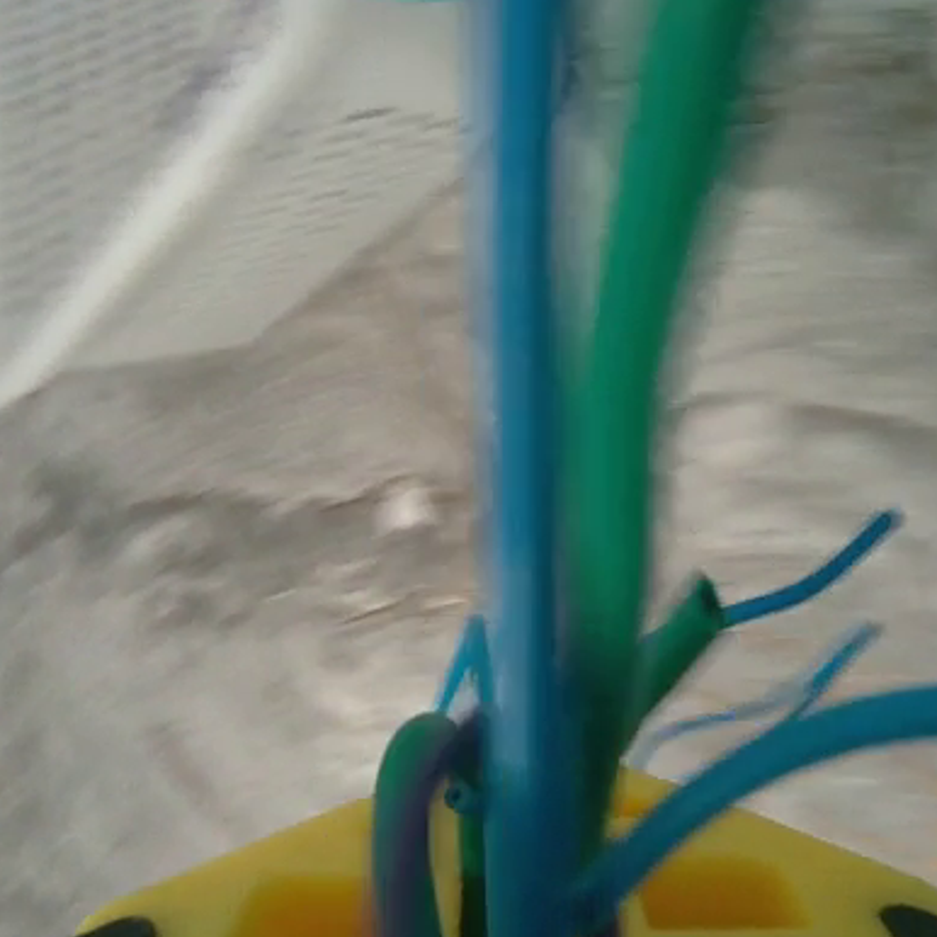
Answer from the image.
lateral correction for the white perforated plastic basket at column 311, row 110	Left.
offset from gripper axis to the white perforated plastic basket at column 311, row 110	Left by 4.7 centimetres / up by 4.9 centimetres.
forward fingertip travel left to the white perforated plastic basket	17.0 centimetres.
